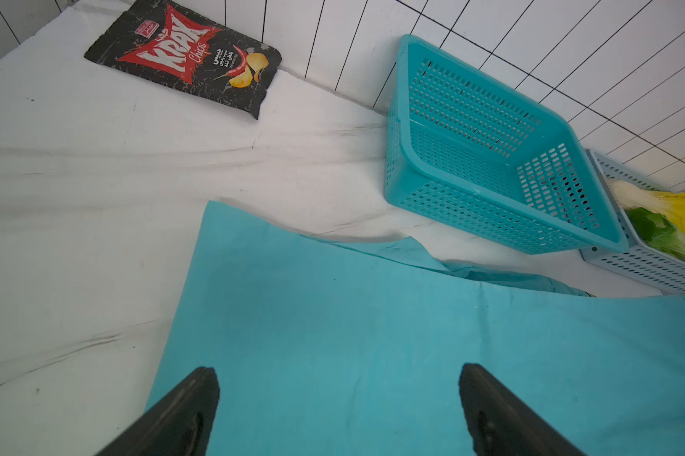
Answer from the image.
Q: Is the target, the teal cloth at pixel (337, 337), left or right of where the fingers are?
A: Right
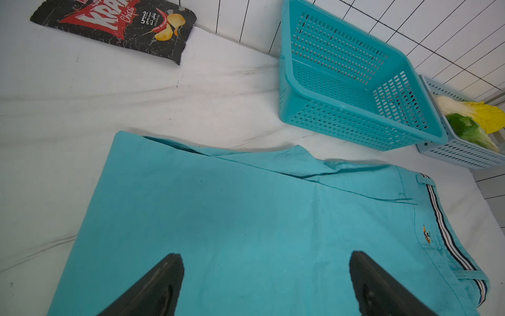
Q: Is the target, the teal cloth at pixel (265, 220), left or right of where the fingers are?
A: Right
